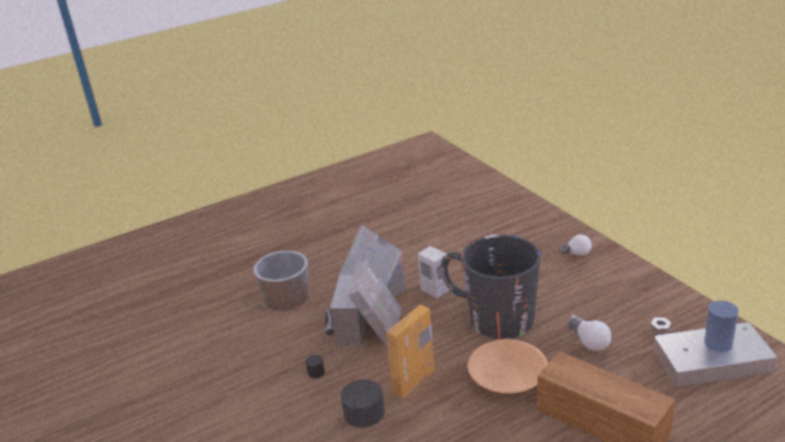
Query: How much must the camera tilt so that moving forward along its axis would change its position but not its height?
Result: 31°
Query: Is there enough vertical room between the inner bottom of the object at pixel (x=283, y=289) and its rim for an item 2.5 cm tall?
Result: yes
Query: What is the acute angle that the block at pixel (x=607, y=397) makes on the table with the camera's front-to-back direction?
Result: 47°
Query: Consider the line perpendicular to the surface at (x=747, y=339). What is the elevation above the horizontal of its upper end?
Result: 90°
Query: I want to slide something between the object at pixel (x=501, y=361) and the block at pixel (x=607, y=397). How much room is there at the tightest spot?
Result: 1.1 cm
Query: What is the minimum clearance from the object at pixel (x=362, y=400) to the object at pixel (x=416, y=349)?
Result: 1.8 cm
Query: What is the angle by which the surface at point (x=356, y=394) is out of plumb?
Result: 90°
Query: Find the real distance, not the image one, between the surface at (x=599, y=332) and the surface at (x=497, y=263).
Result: 15.9 cm
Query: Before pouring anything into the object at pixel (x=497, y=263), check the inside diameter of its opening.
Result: 8.8 cm
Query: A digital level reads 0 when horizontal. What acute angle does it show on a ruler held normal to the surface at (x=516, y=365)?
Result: 89°
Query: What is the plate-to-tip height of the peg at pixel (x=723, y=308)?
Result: 4.9 cm
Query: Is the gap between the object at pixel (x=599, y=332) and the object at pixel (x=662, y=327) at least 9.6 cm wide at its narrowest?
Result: no
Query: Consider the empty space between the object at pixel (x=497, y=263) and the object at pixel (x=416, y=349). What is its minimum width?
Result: 7.8 cm
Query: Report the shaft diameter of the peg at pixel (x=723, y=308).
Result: 3.1 cm
